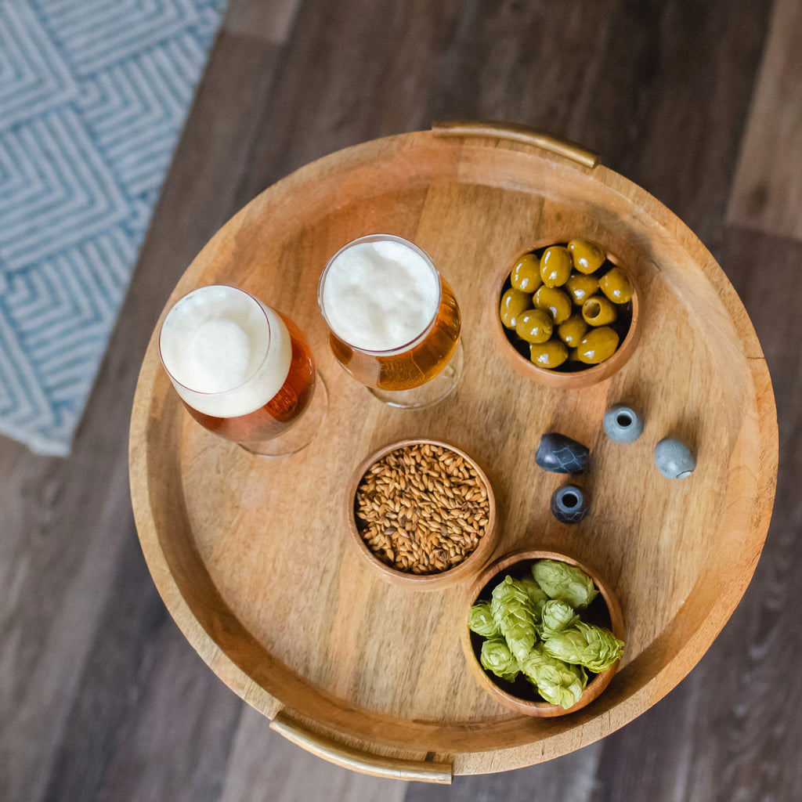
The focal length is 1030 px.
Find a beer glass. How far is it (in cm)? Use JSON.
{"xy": [391, 319], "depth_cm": 59.0}
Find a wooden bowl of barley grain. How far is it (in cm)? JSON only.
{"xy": [422, 513], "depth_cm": 64.6}
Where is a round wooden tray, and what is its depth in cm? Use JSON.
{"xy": [294, 518], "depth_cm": 67.8}
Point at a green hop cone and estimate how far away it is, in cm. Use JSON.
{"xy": [586, 646], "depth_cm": 59.1}
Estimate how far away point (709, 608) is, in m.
0.63
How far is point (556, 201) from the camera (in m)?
0.70
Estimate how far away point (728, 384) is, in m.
0.66
